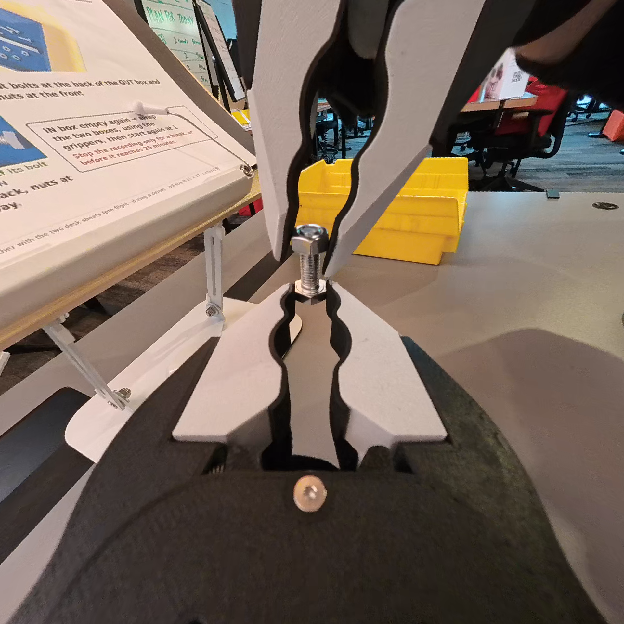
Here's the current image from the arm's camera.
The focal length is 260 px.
Depth-wise, which is further back, point (367, 282) or point (391, 193)?
=> point (367, 282)
How far does the camera sit from point (556, 93)? In millimeters, please. Just the number.
=> 1601
Along the viewing direction, how far away is point (303, 95)? In millimeters, please. Just the number.
=> 92
Please tell me the depth of point (252, 331) as seen from the camera. In millimeters, please. Just the number.
=> 97
